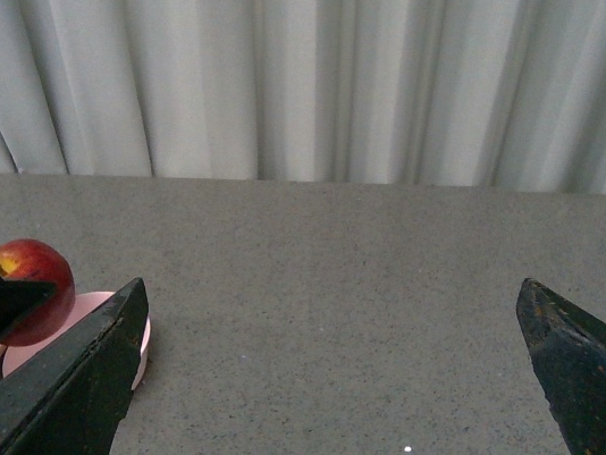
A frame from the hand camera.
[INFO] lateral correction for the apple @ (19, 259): Left
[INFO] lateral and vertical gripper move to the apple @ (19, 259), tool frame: Left 216 millimetres; down 152 millimetres
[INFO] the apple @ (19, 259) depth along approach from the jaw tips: 197 millimetres
